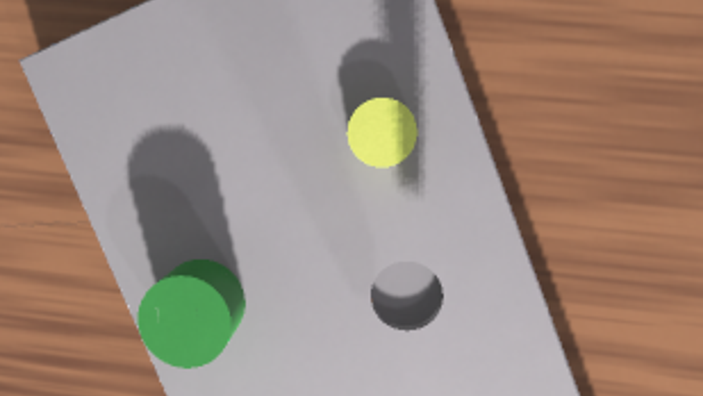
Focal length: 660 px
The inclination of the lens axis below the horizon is 82°.
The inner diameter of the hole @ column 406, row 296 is 1.6cm.
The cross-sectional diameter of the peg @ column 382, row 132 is 1.4cm.
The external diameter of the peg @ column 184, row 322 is 2.0cm.
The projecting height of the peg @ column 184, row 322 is 1.6cm.
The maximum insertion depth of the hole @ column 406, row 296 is 0.4cm.
